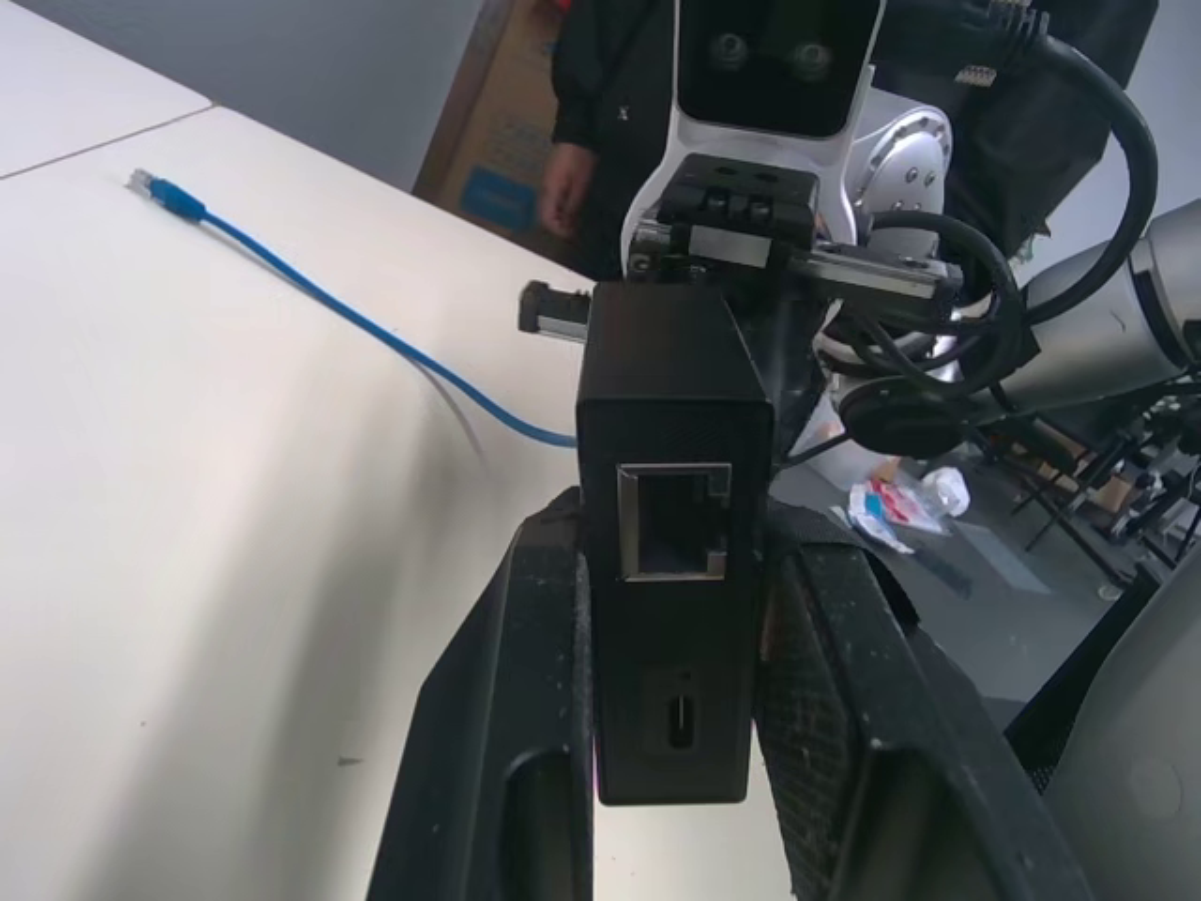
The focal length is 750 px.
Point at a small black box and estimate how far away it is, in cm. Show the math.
Location: (672, 412)
Edges: (584, 543), (760, 543)
Size in the image = 760 − 584 = 176 px
True size ≈ 1.9 cm
Distance = focal length × true size ÷ size in the image = 750 × 1.9 ÷ 176 = 8.1 cm
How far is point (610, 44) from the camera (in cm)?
89.7
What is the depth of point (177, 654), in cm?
20.0
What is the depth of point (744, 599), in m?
0.082
